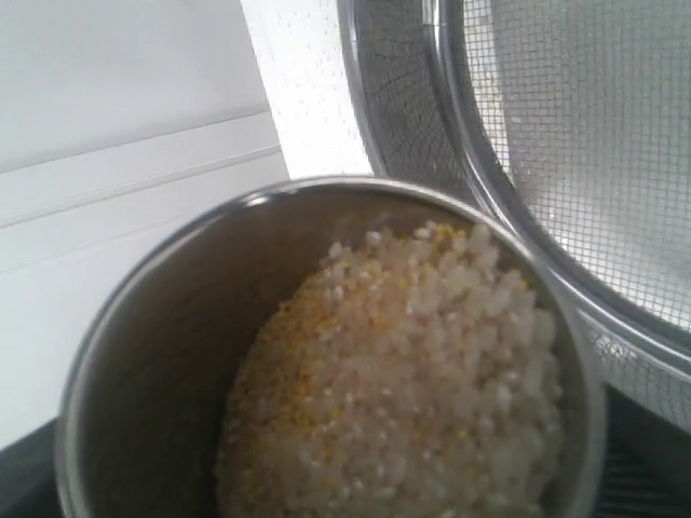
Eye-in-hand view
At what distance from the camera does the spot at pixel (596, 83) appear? around 171 mm
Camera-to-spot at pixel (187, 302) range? around 95 mm
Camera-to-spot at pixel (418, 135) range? around 192 mm
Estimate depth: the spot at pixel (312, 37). around 322 mm
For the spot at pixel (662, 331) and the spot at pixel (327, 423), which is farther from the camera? the spot at pixel (662, 331)
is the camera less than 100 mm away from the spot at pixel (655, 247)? no
